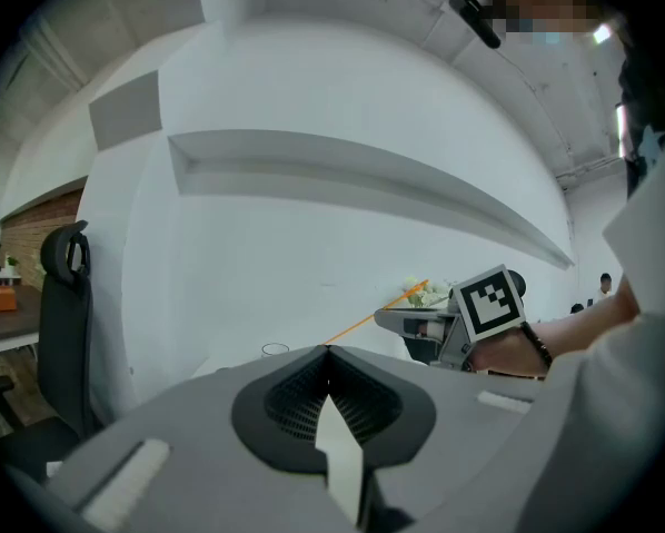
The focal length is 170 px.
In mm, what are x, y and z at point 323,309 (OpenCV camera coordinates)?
(-31, 146, 553)

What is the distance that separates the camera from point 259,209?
524 mm

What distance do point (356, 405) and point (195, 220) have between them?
2.212ft

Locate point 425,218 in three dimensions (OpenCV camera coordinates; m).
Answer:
(0.399, -0.204, 0.657)

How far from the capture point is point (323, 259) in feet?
1.841

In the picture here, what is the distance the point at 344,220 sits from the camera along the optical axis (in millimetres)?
582

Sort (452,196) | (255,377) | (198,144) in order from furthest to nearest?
(452,196), (198,144), (255,377)

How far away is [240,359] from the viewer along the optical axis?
1.586 feet

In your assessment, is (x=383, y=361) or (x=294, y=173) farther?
(x=294, y=173)

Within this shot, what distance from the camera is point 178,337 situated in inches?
17.23

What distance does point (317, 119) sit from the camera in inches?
16.02

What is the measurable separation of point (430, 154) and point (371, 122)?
234mm

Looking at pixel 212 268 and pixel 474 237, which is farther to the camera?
pixel 474 237

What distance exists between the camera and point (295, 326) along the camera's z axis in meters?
0.532

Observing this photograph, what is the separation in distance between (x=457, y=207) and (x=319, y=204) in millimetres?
689

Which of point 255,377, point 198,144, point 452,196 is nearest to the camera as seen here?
point 255,377

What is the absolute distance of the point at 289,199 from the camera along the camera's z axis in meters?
0.545

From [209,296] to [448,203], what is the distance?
3.519 ft

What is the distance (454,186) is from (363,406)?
2.657 feet

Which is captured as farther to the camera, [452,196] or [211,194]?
[452,196]

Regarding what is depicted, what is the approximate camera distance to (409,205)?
0.643 metres

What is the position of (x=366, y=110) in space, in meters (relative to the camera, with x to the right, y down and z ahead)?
(0.121, -0.530, 0.443)

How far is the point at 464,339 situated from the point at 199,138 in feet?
2.532
